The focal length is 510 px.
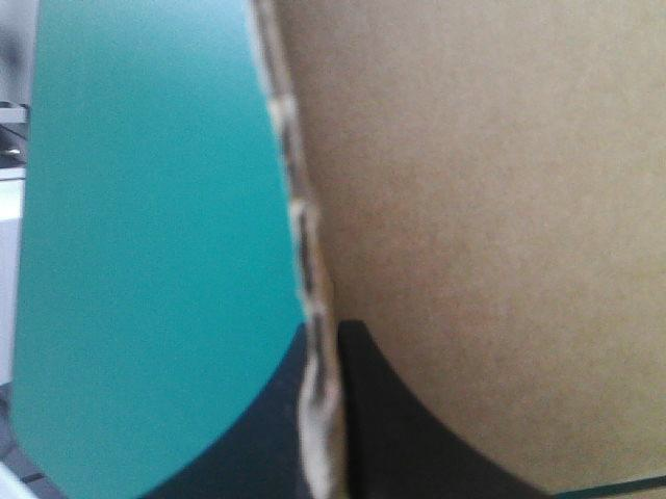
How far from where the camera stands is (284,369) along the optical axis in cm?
9.3

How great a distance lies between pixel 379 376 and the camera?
90 millimetres

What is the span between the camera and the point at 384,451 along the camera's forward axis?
2.68 inches

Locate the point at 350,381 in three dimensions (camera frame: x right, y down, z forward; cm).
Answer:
(0.4, 2.7, 9.0)

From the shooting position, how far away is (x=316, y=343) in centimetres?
10.4

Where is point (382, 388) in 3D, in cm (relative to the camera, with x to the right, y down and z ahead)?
(0.9, 2.7, 8.6)

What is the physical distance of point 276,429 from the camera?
0.07 meters

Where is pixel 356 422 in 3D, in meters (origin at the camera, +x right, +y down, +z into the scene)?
(0.004, 0.030, 0.078)

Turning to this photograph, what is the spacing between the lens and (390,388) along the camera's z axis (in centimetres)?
8.6

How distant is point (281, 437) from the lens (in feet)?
0.24

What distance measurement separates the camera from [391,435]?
0.07m

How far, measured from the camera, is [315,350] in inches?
3.98
